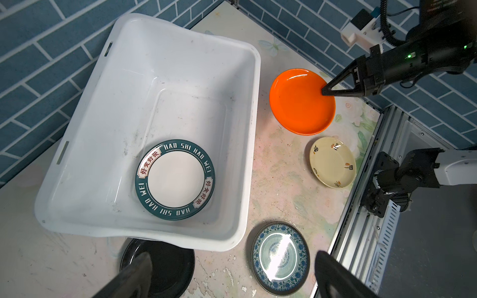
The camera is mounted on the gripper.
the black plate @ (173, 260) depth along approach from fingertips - 18.1 cm.
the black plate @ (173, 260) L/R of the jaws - Left.
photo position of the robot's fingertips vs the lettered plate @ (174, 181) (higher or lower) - Lower.
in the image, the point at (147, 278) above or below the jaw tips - Below.
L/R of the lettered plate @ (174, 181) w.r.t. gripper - Left.
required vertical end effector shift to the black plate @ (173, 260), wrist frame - Down 25.7 cm.
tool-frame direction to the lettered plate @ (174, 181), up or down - Down.
